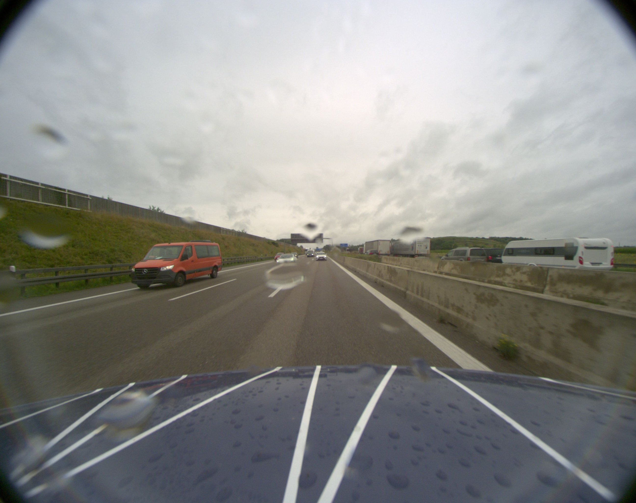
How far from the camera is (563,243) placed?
15555mm

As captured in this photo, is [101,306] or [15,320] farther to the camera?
[101,306]

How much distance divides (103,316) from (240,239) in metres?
56.7

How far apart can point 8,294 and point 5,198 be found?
1514 centimetres

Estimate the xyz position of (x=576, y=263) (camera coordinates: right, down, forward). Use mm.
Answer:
(17031, 614, 14756)

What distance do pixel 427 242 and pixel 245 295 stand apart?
35.7 m

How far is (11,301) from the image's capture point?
8860 millimetres

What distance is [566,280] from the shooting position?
5.94 meters

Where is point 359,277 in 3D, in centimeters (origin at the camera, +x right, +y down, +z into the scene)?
(243, 143, 1361)

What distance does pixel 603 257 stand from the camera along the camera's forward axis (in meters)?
14.0

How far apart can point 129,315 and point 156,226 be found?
30296mm

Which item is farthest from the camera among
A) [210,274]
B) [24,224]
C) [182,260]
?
[24,224]

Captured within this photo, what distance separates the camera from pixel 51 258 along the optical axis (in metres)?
14.9

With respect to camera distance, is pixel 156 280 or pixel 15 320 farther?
pixel 156 280

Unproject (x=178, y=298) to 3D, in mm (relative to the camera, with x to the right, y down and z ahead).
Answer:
(-5455, 1729, 8656)

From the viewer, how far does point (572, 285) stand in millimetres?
5803

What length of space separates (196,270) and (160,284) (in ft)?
7.66

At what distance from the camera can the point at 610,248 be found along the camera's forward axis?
1397 centimetres

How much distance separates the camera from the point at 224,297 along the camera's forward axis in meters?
8.55

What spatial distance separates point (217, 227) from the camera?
2110 inches

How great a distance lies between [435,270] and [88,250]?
2564cm

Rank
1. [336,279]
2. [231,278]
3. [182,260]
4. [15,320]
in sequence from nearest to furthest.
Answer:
[15,320]
[182,260]
[336,279]
[231,278]

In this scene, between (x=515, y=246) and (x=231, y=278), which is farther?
(x=515, y=246)
